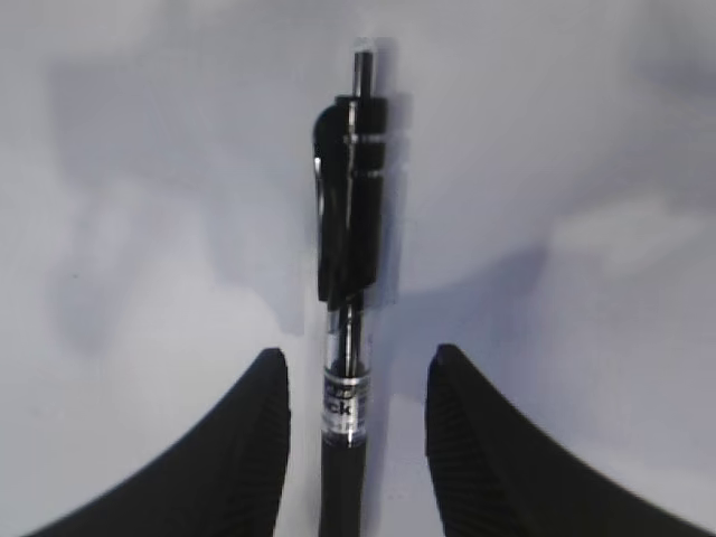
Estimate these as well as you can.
Prompt: whats the distance to the black pen @ (352,224) from the gripper fingers
Response: 3.1cm

